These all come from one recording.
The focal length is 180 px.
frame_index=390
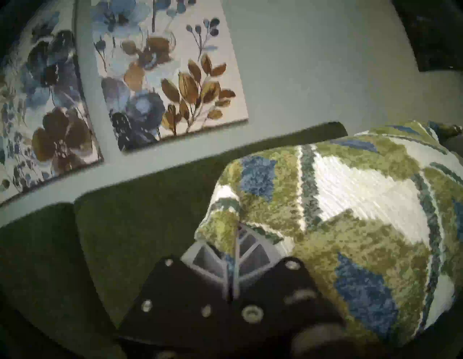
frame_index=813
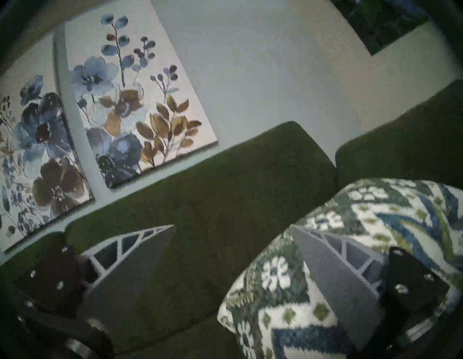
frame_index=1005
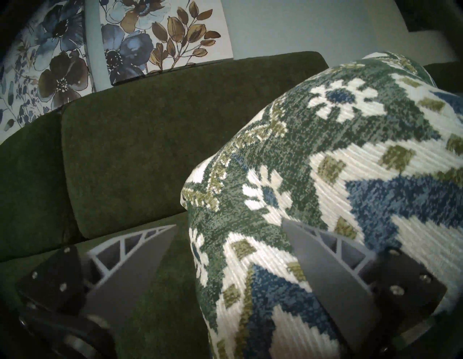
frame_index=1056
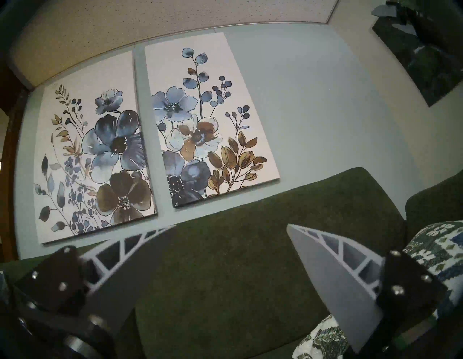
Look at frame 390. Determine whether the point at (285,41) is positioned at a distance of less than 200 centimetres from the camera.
yes
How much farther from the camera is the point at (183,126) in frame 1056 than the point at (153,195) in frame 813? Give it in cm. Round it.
47 centimetres
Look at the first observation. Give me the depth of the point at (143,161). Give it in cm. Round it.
around 78 centimetres
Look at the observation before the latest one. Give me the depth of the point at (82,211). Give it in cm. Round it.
around 45 centimetres
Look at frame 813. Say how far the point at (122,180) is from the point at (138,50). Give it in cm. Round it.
around 75 centimetres
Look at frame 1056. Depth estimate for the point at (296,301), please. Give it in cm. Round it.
around 43 centimetres
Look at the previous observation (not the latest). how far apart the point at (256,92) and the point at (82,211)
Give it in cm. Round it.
around 62 centimetres
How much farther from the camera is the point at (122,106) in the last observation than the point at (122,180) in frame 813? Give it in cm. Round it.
20 centimetres
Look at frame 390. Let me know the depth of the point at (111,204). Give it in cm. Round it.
around 45 centimetres
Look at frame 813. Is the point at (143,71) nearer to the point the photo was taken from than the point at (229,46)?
yes
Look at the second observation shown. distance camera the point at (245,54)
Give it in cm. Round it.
around 108 centimetres
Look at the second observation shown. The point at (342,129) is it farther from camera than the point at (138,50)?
yes
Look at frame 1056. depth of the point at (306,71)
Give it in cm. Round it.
around 123 centimetres
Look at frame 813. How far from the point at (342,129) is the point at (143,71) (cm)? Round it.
around 140 centimetres
